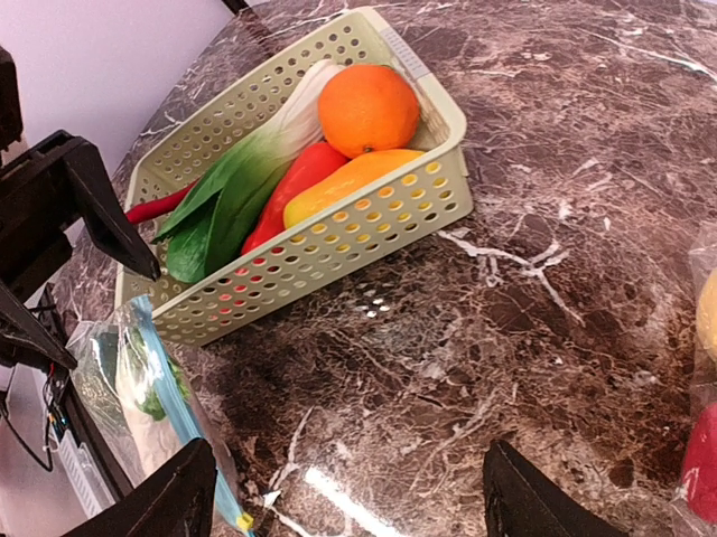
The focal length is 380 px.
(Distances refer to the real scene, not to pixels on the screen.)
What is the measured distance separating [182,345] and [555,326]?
0.319 m

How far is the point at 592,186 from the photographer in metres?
0.223

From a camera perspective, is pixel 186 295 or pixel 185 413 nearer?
pixel 185 413

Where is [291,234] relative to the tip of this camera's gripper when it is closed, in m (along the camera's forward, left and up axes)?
(0.119, 0.032, 0.071)

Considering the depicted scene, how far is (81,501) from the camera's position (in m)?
0.337

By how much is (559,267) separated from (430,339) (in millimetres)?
95

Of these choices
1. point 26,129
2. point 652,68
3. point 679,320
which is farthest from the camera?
point 26,129

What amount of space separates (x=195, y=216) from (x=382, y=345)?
0.590ft

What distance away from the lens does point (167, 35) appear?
632mm

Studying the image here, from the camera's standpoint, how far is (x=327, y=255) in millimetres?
254

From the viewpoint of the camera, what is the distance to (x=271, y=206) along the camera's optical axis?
0.962 feet

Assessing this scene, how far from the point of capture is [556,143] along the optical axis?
0.246 m

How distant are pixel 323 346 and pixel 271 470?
0.335ft

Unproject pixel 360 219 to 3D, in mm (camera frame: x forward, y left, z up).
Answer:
(226, -7, 29)

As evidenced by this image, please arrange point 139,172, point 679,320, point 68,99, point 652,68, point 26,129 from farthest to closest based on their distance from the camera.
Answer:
point 68,99
point 26,129
point 139,172
point 652,68
point 679,320

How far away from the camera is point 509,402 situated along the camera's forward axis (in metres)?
0.201

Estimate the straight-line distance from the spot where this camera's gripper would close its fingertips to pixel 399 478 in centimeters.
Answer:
14.5

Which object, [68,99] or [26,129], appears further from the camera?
[68,99]

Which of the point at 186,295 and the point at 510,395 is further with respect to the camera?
the point at 186,295

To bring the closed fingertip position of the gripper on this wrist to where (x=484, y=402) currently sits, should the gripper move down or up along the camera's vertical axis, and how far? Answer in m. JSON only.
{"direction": "down", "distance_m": 0.027}

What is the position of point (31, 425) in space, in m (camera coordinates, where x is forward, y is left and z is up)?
(0.461, 0.538, -0.266)

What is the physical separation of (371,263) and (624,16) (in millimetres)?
358

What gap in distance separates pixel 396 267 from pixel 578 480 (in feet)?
0.606

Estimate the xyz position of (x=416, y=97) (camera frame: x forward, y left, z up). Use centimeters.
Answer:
(25.7, -5.0, 12.4)

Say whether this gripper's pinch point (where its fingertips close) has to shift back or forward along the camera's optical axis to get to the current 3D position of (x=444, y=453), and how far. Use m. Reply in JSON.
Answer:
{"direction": "forward", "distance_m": 0.113}

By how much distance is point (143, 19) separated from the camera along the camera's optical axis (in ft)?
1.901

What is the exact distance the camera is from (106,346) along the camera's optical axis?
211 mm
